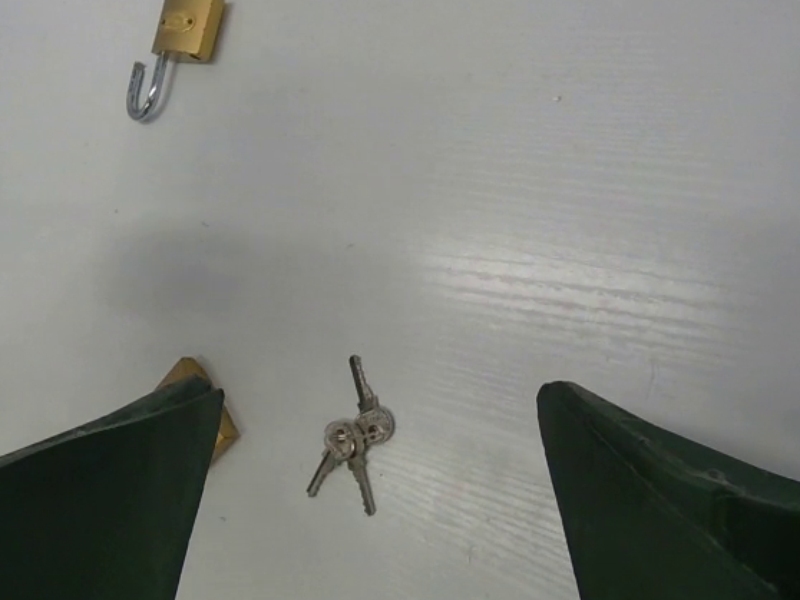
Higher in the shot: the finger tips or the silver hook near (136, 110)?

The silver hook near (136, 110)

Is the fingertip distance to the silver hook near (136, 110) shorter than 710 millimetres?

Yep

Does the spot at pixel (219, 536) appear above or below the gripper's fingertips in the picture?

Below

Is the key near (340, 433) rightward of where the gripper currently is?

Nope

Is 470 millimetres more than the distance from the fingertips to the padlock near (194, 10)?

Yep

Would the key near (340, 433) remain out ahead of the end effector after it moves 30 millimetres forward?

Yep

